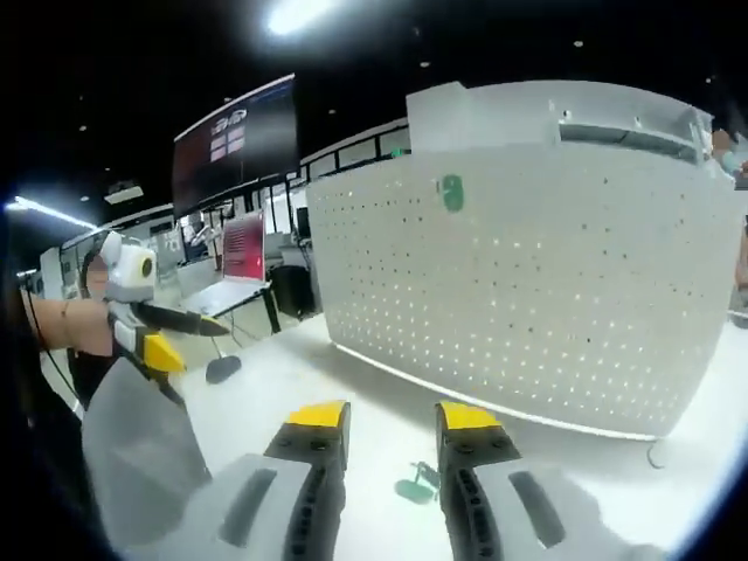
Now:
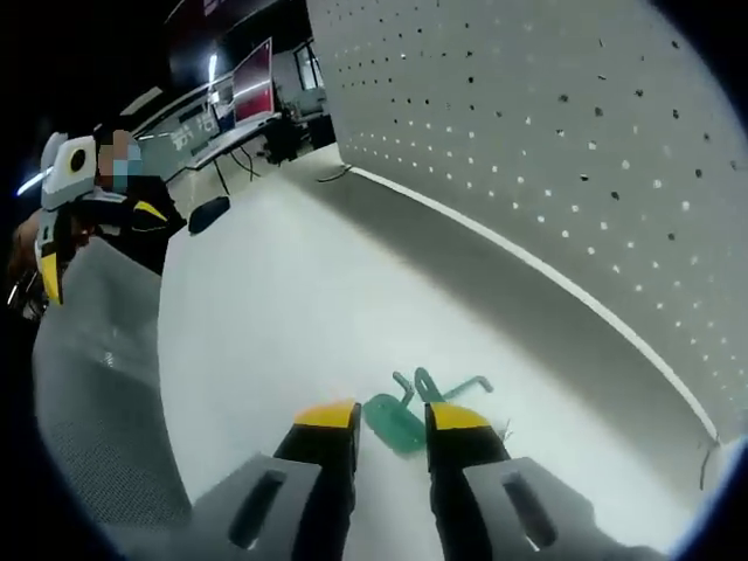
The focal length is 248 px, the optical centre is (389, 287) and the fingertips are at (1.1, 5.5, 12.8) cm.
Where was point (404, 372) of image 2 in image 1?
[415, 462]
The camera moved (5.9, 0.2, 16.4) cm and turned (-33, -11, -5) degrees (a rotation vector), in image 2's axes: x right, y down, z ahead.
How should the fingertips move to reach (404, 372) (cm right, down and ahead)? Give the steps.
Same point in image 1: (415, 462)
Lens distortion: too large to triangulate
Depth ≈ 16.1 cm
Right of the camera ≈ 1.0 cm
Down from the camera ≈ 5.8 cm
Offset = (right, down, depth) - fingertips = (1.0, 5.8, 16.1) - (1.1, 5.5, 12.8) = (-0.1, 0.3, 3.3) cm
Is that point where the fingertips would close? no
